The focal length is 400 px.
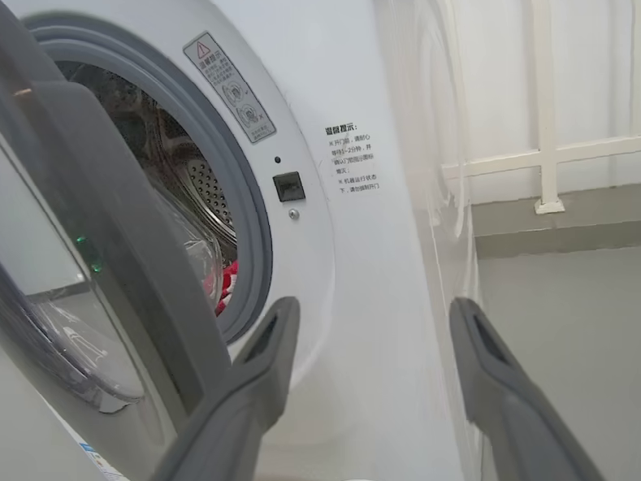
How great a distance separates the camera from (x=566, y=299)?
29.27 inches

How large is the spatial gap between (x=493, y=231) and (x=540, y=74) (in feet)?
1.234

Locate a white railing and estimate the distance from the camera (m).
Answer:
(541, 156), 0.921 m

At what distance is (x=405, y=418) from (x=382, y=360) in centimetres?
6.8

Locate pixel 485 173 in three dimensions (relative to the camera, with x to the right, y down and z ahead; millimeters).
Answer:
(421, -171, 970)

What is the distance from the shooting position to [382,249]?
11.23 inches

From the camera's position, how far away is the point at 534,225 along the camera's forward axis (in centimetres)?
91.2

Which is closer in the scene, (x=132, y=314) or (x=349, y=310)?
(x=132, y=314)

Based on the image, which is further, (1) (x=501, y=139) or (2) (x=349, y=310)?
(1) (x=501, y=139)

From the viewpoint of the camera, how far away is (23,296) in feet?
1.548

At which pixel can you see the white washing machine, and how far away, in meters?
(363, 292), 0.308 meters

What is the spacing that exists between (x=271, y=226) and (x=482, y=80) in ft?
2.745

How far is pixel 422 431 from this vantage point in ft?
1.145

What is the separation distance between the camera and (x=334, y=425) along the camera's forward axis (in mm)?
386

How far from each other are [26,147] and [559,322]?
2.617 feet

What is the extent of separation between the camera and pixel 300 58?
0.249 meters

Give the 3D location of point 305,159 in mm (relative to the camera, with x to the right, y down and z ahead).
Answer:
(-10, -59, 294)

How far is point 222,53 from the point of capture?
0.933 ft

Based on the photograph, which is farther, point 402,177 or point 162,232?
point 402,177
